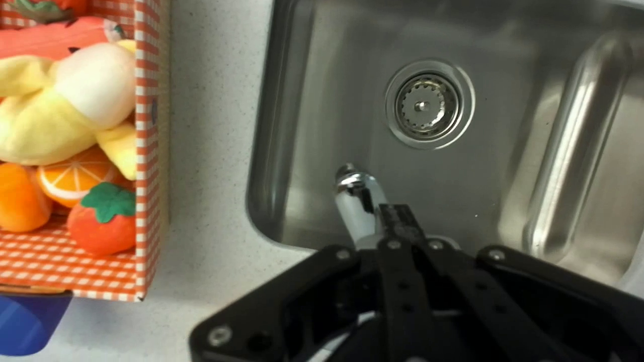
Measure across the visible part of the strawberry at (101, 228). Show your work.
Actual size ≈ 5.4 cm
Edge pixels: (101, 183), (101, 255)
Size in the image = 255 - 183 = 72 px
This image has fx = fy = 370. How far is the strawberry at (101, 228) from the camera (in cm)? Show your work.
Distance = focal length × actual size / size in the image = 370 × 5.4 / 72 = 27.8 cm
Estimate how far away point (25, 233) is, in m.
0.30
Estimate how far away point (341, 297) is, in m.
0.12
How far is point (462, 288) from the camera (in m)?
0.10
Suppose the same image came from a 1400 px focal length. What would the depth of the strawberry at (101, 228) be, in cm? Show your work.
Distance = focal length × actual size / size in the image = 1400 × 5.4 / 72 = 105.0 cm
